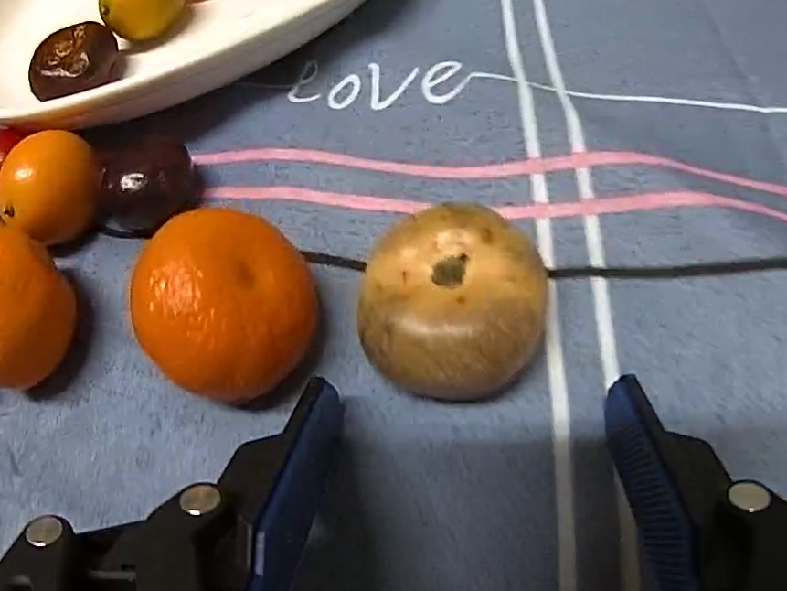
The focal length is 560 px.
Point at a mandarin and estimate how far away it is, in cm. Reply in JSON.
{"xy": [222, 301], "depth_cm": 10.4}
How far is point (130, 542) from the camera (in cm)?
6.6
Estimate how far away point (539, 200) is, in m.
0.155
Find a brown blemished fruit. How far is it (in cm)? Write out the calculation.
Pixel: (451, 300)
Edge pixels: (452, 203), (452, 401)
Size in pixels = 401 - 203 = 198 px
Real size ≈ 4.4 cm
Depth = focal length · real size / size in pixels = 560 · 4.4 / 198 = 12.4 cm
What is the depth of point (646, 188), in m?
0.149
